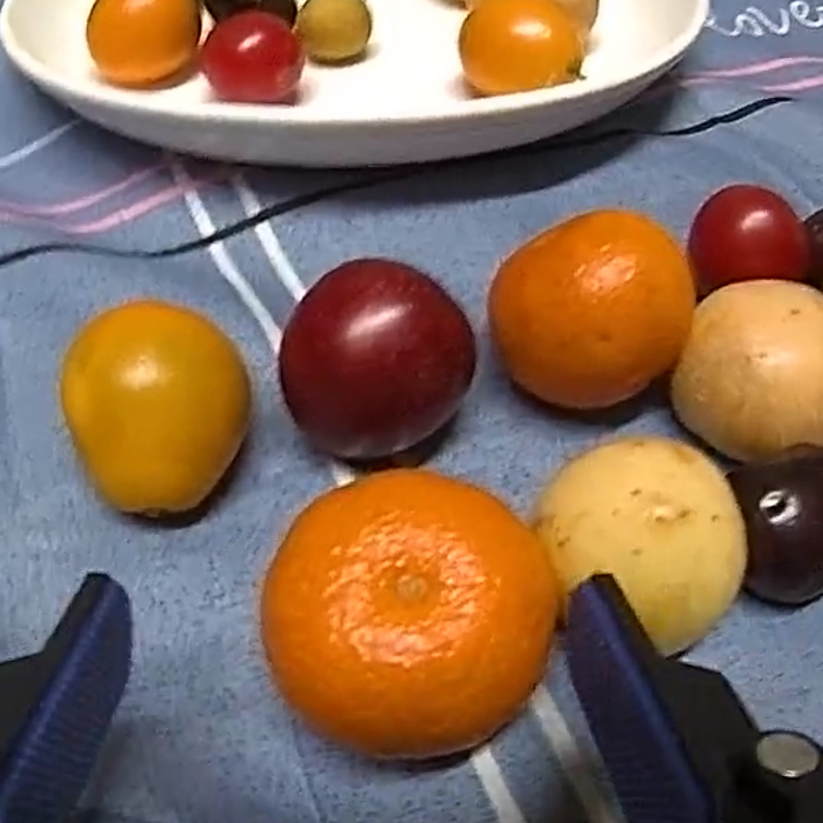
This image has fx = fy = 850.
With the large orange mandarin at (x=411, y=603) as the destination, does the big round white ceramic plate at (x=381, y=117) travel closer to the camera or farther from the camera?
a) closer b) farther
a

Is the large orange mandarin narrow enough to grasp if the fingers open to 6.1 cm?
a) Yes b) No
a

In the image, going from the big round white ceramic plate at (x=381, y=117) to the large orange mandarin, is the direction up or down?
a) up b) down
b

